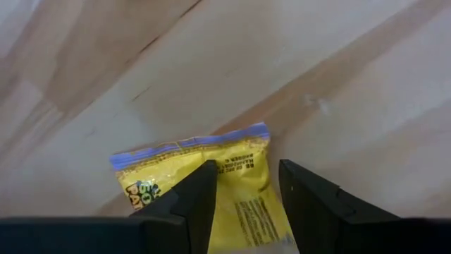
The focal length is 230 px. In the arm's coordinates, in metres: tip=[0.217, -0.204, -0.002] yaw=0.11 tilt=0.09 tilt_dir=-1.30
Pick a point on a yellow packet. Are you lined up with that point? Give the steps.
Yellow packet: at (238, 188)
Spot straight below the gripper: (248, 168)
Gap right in the image ≈ -0.005 m
Gap up in the image ≈ -0.010 m
Image right, in the arm's axes = (cos(yaw), sin(yaw)) = (cos(0.11), sin(0.11)) = (0.994, 0.110)
Image up, in the arm's axes = (-sin(yaw), cos(yaw)) = (-0.110, 0.994)
Move = gap right * image right + gap up * image up = -0.005 * (0.994, 0.110) + (-0.010) * (-0.110, 0.994) = (-0.004, -0.010) m
New position = tip + move = (0.217, -0.204) + (-0.004, -0.010) = (0.213, -0.214) m
Length of the move = sqrt((-0.004)^2 + (-0.010)^2) = 0.011 m
Lined up (within 0.02 m)? 0.011 < 0.02, so yes
